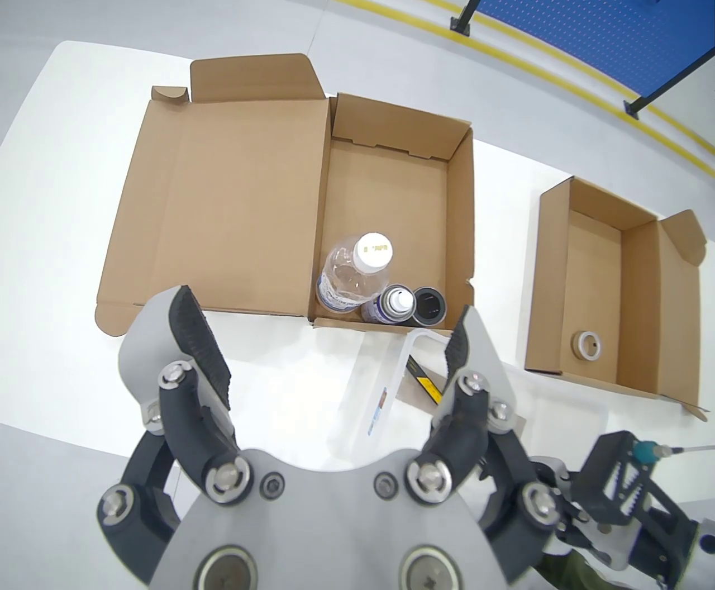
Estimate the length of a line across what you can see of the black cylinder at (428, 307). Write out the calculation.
Actual size: about 5.0 cm
Endpoints: (425, 327), (432, 288)
Size in pixels = sqrt((432 - 425)^2 + (327 - 288)^2) = 40 px
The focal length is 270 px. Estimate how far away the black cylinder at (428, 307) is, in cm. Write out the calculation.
Distance from the camera = focal length * actual size / size in pixels = 270 * 5.0 / 40 = 33.8 cm
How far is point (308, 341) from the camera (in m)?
0.38
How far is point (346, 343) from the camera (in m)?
0.39
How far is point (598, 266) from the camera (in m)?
0.47
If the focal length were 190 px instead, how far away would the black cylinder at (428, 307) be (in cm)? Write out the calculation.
Distance from the camera = focal length * actual size / size in pixels = 190 * 5.0 / 40 = 23.8 cm
